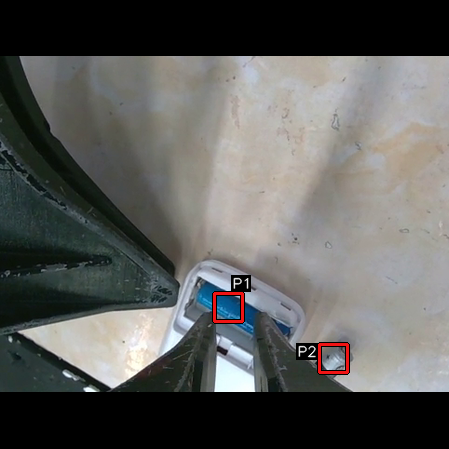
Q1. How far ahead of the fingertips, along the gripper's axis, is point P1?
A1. 1.3cm

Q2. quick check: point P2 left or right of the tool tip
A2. right

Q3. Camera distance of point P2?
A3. 16.6cm

